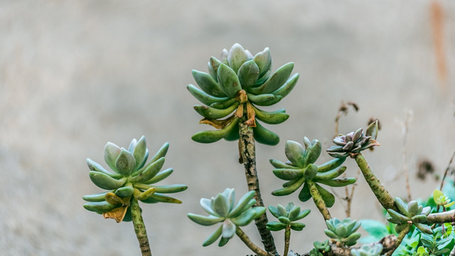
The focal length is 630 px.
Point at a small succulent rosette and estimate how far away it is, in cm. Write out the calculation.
Location: (241, 94)
Opposite edges: (193, 136), (292, 63)
Size in pixels = √((292 − 193)² + (136 − 63)²) = 123 px
True size ≈ 12.6 cm
Depth = focal length × true size / size in pixels = 630 × 12.6 / 123 = 64.5 cm
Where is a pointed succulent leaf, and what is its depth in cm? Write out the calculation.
Location: (106, 180)
Opposite edges: (89, 176), (124, 183)
Size in pixels = √((124 − 89)² + (183 − 176)²) = 36 px
True size ≈ 3.4 cm
Depth = focal length × true size / size in pixels = 630 × 3.4 / 36 = 59.5 cm
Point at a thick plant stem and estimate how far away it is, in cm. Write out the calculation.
Location: (375, 184)
Opposite edges: (355, 155), (398, 211)
Size in pixels = √((398 − 355)² + (211 − 155)²) = 71 px
True size ≈ 7.0 cm
Depth = focal length × true size / size in pixels = 630 × 7.0 / 71 = 62.1 cm
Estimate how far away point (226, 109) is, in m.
0.649
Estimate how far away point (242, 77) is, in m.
0.631
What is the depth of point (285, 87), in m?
0.640
